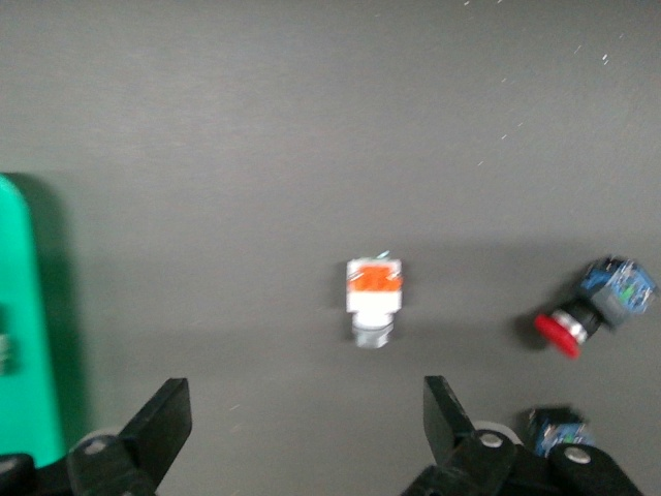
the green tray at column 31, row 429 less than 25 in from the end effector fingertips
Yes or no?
Yes
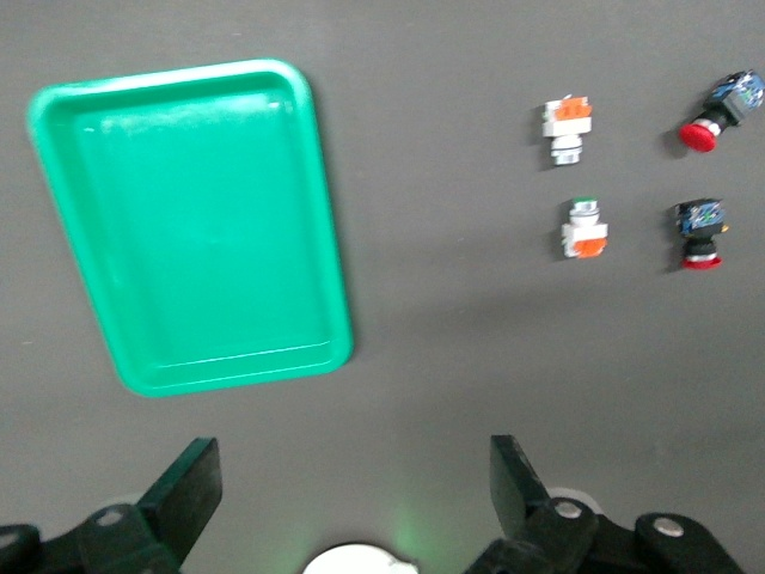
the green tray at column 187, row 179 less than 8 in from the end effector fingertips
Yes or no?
No
